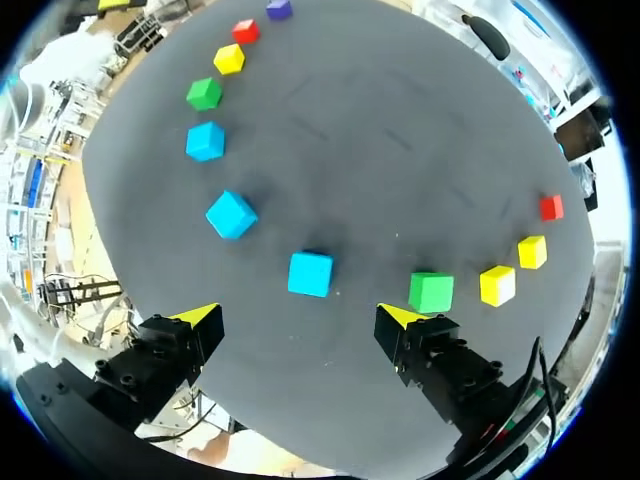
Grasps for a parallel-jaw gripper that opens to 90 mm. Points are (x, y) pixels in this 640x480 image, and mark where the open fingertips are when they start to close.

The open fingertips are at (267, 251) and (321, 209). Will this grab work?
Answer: No

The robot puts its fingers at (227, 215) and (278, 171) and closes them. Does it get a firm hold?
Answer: No

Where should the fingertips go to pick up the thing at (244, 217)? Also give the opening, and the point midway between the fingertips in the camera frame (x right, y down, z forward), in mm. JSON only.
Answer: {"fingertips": [[219, 236], [256, 197]], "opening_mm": 53, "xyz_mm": [-65, -15, 191]}

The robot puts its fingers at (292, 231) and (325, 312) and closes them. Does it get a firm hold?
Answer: Yes

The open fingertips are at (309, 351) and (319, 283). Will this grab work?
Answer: No

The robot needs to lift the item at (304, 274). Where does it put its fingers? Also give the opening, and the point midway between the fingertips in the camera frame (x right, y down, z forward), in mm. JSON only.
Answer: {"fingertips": [[283, 266], [343, 275]], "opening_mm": 53, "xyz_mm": [5, 32, 178]}

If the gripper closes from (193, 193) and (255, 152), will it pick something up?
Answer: No

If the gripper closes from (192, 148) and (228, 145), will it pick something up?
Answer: Yes

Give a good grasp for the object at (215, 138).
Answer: [[184, 168], [241, 125]]

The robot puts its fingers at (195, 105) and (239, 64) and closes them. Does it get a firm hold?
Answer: No

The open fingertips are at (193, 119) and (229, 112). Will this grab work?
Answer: No

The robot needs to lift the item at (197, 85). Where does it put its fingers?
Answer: [[200, 120], [215, 78]]

